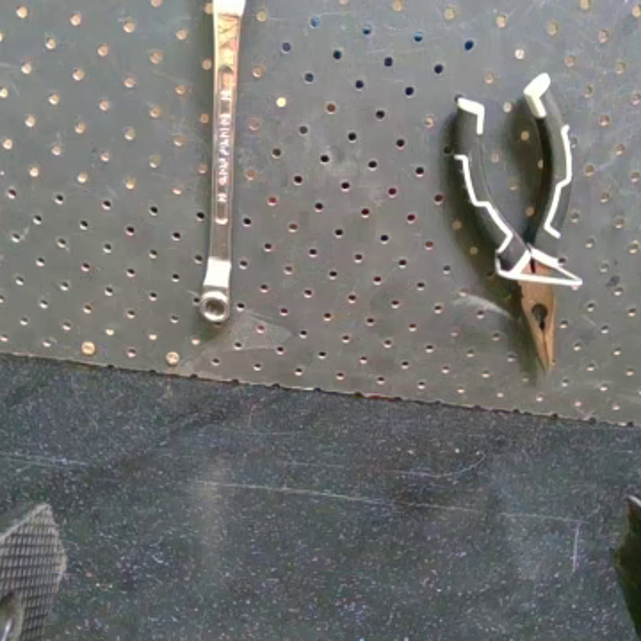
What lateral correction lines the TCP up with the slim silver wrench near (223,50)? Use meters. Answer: Just about 0.062 meters left.
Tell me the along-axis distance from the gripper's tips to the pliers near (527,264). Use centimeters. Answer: That'd be 22.9 centimeters.
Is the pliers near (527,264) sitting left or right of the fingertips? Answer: For the pliers near (527,264), it's right.
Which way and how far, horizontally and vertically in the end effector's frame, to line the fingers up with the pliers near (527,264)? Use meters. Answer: It's 0.095 meters right and 0.037 meters down in the gripper's frame.
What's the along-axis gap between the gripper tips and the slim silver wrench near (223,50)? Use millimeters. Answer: Estimated 227 millimeters.
